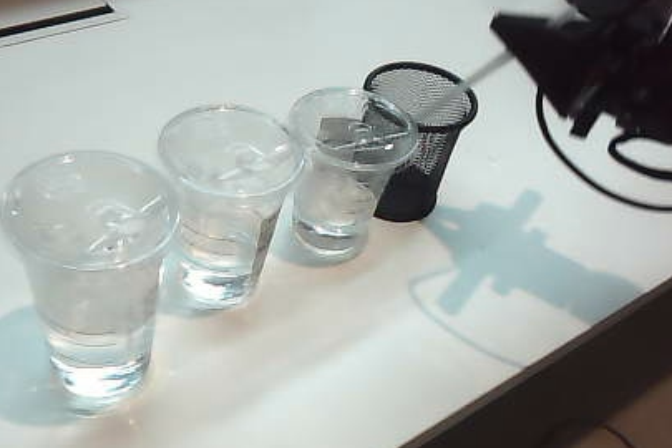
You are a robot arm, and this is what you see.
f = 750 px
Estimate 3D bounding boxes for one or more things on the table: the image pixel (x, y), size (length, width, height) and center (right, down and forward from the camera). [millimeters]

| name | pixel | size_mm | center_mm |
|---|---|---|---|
| clear plastic cup | [92, 231] | [88, 78, 156] | [-145, 47, 442] |

